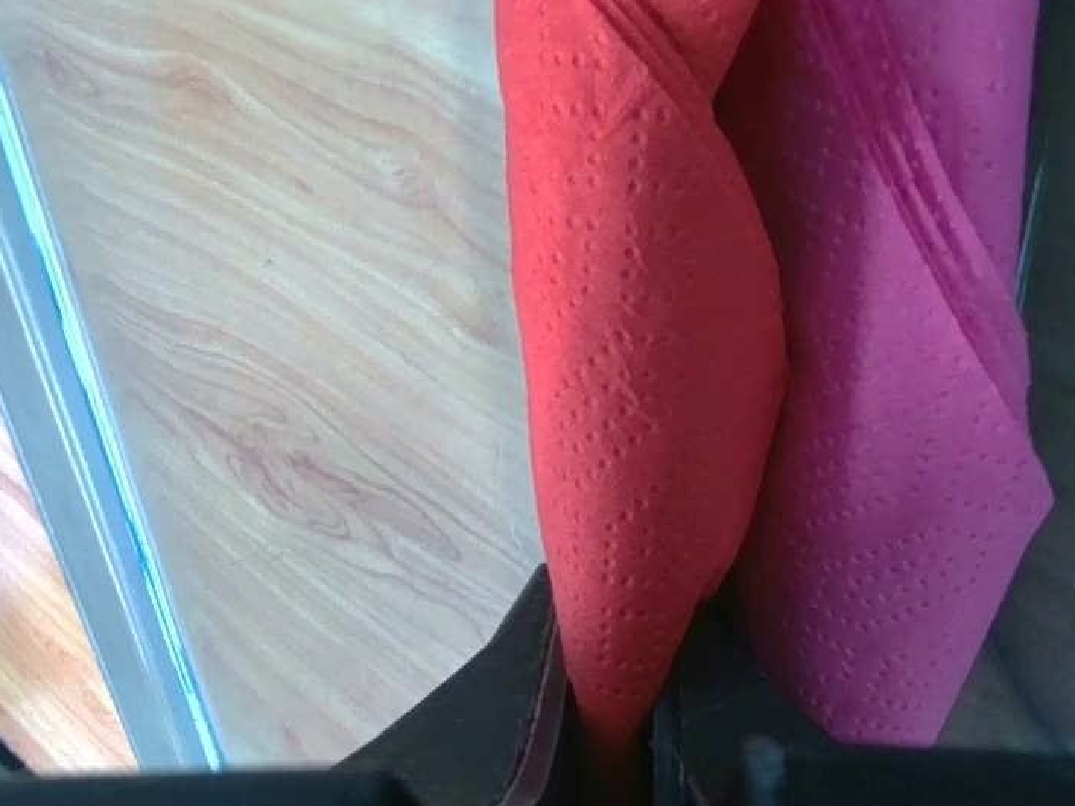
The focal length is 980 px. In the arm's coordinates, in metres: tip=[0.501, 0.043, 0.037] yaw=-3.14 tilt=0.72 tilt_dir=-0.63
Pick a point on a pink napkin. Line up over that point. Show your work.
Pink napkin: pixel (876, 85)
Spot straight below the gripper: (669, 535)
Gap right in the picture ≈ 0.044 m
Gap up in the picture ≈ 0.077 m
Picture right, in the arm's axes = (cos(yaw), sin(yaw)) = (cos(-3.14), sin(-3.14)) = (-1.000, -0.002)
Picture up, in the arm's axes = (-sin(yaw), cos(yaw)) = (0.002, -1.000)
Move = gap right · picture right + gap up · picture up = 0.044 · (-1.000, -0.002) + 0.077 · (0.002, -1.000) = (-0.044, -0.077) m
New position = tip + move = (0.501, 0.043) + (-0.044, -0.077) = (0.457, -0.034) m
Length of the move = √((-0.044)² + (-0.077)²) = 0.089 m
Already lined up (within 0.02 m)? 0.089 ≥ 0.02, so no
